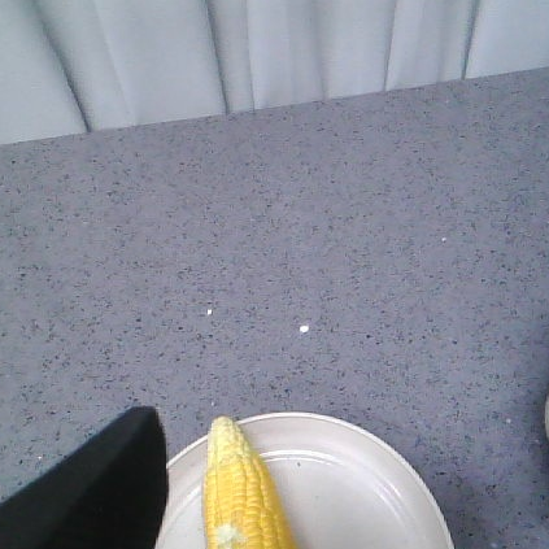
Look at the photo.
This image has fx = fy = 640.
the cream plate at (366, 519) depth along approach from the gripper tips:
19.8cm
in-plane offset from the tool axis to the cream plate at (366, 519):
0.8cm to the right, 19.8cm down
